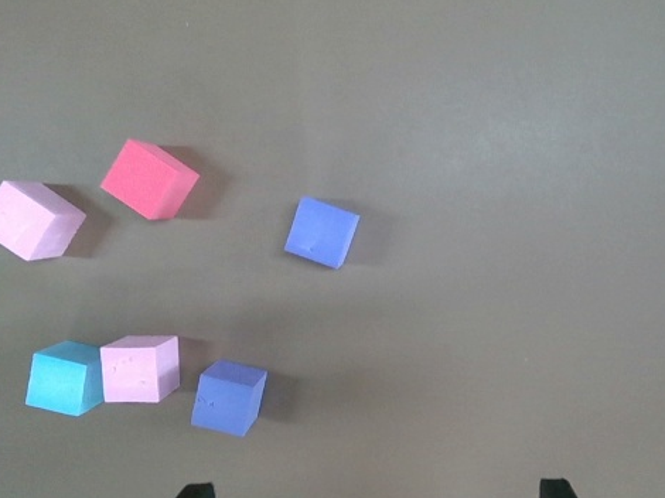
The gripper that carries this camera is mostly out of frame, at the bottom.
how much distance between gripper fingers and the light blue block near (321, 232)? It's 43.4 centimetres.
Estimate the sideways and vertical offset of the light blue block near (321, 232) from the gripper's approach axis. It's 8.2 centimetres to the left and 7.3 centimetres up.
